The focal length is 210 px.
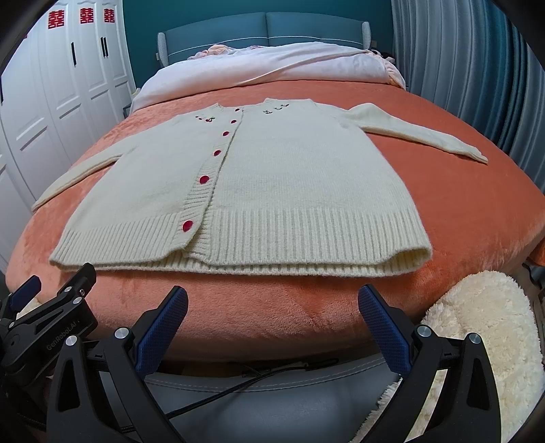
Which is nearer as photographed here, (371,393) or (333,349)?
(371,393)

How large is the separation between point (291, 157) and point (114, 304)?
0.286 meters

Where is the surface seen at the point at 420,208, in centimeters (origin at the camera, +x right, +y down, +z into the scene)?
(19.1, -2.8, 22.7)

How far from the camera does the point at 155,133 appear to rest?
1.428ft

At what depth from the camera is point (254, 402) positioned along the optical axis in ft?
0.436

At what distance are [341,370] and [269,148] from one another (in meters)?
0.301

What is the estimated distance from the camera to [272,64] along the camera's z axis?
2.762ft

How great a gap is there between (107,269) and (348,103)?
2.392 ft

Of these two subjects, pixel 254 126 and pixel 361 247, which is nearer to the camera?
pixel 361 247

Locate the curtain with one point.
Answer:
(477,78)

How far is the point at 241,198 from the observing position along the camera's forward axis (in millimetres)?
227

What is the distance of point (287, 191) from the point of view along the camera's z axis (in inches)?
9.02

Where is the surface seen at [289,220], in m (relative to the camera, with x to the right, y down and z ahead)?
(0.015, -0.009, 0.201)

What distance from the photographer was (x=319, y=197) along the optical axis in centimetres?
21.9

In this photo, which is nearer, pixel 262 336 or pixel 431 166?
pixel 262 336

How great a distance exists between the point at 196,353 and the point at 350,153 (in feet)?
1.034

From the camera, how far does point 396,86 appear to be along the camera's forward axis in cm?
102.9

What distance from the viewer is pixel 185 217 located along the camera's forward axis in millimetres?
207
